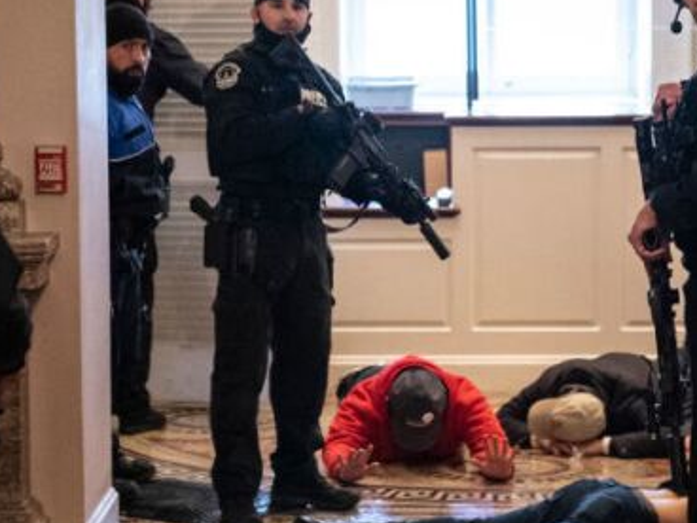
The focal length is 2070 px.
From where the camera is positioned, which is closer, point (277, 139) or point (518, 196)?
point (277, 139)

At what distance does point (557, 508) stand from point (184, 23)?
3591 mm

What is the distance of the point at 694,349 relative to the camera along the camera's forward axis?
4.27m

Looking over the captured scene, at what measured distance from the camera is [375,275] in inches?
357

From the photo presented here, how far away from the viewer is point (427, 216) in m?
7.01

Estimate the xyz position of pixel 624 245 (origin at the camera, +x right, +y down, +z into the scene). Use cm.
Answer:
(120, -7, 899)

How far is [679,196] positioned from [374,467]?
3.30 meters

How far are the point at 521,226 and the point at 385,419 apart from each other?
2.08m

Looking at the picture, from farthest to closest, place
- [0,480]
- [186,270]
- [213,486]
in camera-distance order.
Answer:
1. [186,270]
2. [213,486]
3. [0,480]

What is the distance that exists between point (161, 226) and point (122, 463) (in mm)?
1611

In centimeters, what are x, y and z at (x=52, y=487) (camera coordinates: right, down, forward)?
(-83, 63, 577)

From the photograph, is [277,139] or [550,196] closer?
[277,139]

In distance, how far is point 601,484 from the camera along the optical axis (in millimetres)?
5842

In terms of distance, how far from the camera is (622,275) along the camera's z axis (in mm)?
9021

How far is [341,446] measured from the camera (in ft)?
23.1

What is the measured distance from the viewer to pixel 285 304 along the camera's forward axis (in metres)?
6.55

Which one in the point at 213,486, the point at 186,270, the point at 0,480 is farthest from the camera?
the point at 186,270

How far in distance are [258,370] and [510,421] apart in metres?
1.70

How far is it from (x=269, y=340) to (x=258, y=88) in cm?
89

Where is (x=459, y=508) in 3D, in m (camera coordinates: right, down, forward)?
(0.36, 0.80, 6.67)

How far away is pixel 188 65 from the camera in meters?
8.11

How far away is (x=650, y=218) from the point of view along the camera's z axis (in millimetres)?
4374

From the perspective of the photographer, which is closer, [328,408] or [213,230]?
[213,230]
